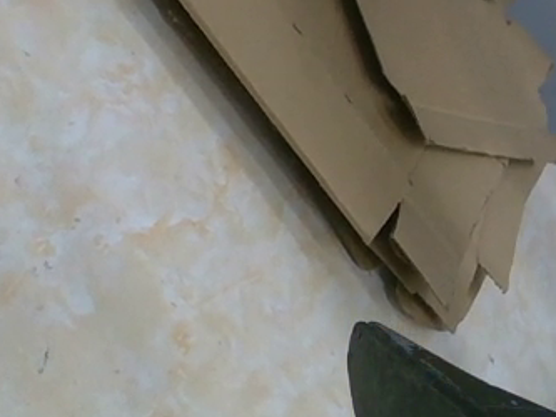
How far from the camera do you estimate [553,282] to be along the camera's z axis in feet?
2.057

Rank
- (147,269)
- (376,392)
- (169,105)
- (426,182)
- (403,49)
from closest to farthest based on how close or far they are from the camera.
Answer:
1. (376,392)
2. (147,269)
3. (169,105)
4. (426,182)
5. (403,49)

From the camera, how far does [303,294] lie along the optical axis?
1.319 ft

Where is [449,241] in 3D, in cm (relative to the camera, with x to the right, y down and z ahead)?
(10.3, 2.1, 47.4)

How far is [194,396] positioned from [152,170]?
0.367 ft

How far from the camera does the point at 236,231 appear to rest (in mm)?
383

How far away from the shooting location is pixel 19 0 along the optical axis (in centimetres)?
33.6

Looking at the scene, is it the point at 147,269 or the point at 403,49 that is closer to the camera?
the point at 147,269

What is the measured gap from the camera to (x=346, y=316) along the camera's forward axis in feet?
1.386

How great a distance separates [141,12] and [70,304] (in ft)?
0.590

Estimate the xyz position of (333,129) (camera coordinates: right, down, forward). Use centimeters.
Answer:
(2.8, -4.4, 41.9)

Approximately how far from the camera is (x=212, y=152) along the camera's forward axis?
393 millimetres

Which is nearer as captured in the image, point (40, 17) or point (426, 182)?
point (40, 17)

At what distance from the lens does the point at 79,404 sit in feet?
0.915

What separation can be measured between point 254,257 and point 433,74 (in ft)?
0.735

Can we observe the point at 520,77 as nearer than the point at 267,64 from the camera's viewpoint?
No

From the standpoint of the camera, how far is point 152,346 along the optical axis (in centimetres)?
31.6

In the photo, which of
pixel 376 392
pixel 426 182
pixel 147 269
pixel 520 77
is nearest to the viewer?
pixel 376 392

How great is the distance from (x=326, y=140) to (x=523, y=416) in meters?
0.312

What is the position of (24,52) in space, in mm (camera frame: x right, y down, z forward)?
(-118, -74, 326)

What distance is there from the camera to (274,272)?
0.393m

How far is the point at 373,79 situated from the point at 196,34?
4.79 inches

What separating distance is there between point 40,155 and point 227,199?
0.111 metres
